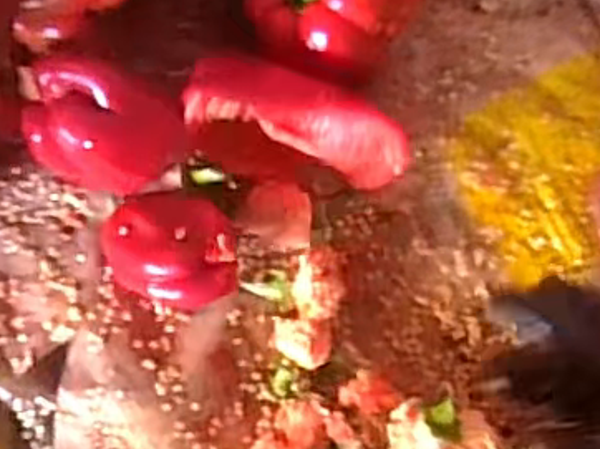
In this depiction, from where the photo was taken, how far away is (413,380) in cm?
59.1

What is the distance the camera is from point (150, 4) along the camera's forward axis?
1.930 ft

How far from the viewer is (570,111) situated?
62.5 cm

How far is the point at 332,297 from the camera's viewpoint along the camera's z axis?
0.555 m

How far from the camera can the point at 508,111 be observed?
24.48 inches

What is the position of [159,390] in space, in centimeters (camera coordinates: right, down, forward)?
(-8.1, 9.5, 54.7)

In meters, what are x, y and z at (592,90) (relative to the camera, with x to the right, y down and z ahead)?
(0.192, -0.088, 0.630)

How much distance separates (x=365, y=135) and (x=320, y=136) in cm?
2.6

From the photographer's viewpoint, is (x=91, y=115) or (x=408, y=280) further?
(x=408, y=280)

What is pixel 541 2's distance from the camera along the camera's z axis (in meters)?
0.636

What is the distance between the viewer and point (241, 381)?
22.41 inches

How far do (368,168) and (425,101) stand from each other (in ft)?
0.287

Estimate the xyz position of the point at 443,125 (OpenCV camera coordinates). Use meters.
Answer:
(0.092, -0.063, 0.614)

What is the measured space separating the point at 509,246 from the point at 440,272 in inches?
1.97

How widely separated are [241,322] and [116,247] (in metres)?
0.092

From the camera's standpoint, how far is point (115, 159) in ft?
1.706

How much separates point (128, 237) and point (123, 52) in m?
0.130

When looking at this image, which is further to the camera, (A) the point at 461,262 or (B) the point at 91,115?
(A) the point at 461,262

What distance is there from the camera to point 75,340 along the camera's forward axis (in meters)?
0.549

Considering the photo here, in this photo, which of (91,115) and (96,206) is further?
(96,206)

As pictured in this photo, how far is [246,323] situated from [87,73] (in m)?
0.174
